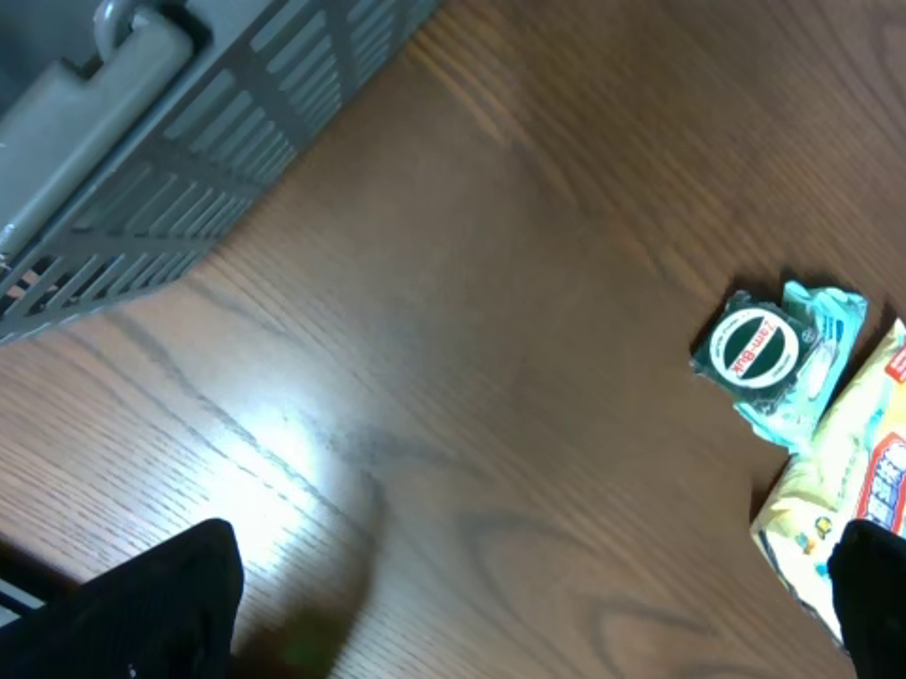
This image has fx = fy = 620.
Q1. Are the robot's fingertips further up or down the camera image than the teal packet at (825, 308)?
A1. down

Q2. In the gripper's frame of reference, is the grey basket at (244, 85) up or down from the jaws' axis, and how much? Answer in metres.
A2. up: 0.059 metres

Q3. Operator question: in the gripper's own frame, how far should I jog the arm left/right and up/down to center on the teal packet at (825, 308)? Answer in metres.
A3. right: 0.203 metres / down: 0.093 metres

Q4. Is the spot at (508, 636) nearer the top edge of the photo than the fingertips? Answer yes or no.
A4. no

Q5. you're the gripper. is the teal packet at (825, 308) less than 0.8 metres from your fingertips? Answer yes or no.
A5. yes

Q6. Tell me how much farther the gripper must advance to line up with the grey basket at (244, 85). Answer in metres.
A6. around 0.145 metres

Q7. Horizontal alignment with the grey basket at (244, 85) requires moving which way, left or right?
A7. left

